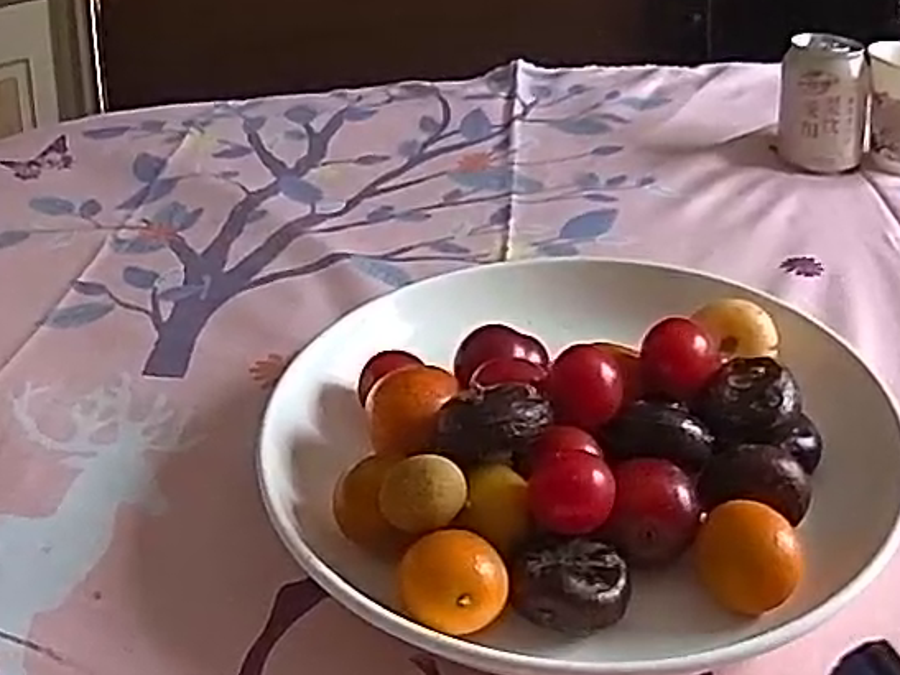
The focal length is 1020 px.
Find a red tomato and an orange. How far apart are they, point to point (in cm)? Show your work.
Red tomato: at (566, 489), depth ≈ 33.0 cm
Orange: at (446, 580), depth ≈ 31.8 cm
Offset in the image plane ≈ 4.8 cm
Depth offset = 33.0 − 31.8 = 1.2 cm
Distance = √(offset in the image plane² + depth offset²) = √(4.8² + 1.2²) = 4.9 cm
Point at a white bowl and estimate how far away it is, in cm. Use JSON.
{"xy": [301, 453], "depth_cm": 40.2}
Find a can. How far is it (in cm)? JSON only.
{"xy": [821, 74], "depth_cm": 63.9}
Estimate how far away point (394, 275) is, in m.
0.572
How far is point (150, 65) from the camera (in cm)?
137.5
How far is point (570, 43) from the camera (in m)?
1.376
